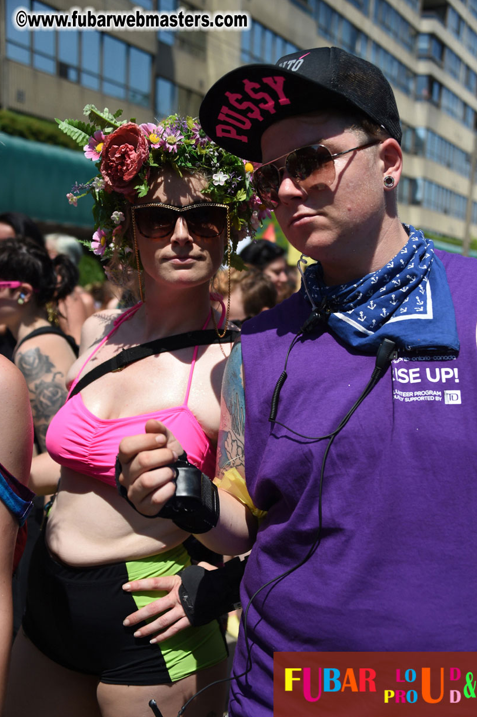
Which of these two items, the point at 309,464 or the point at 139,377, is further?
the point at 139,377

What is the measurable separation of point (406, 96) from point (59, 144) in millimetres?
27757

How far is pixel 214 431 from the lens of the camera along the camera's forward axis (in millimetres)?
2068

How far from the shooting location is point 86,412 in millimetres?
2117

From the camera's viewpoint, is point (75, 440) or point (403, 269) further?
point (75, 440)

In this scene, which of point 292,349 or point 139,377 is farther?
point 139,377

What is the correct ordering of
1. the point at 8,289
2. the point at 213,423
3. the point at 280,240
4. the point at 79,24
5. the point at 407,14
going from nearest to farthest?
the point at 213,423 < the point at 8,289 < the point at 280,240 < the point at 79,24 < the point at 407,14

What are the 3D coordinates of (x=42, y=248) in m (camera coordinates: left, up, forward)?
(1.20, 0.67, 3.95)

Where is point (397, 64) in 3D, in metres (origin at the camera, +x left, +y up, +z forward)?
(-9.32, 17.21, 37.72)

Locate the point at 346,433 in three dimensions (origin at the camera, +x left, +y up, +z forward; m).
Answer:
(-0.24, -0.17, 1.43)

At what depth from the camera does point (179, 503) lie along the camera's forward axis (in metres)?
1.49

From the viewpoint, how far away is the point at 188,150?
2.16m

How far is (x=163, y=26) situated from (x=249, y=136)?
7.47m

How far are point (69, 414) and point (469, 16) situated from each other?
50.3 metres

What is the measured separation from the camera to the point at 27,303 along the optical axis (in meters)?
3.62

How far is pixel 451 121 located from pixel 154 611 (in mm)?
46354

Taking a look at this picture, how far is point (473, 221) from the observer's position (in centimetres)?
4907

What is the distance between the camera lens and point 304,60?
1.54m

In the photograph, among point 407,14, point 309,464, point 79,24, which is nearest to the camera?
point 309,464

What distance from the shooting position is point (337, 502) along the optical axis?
4.67 feet

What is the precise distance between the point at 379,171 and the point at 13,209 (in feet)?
44.2

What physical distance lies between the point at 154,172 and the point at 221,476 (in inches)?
42.9

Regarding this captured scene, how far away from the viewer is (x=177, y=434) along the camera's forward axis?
1.99 metres
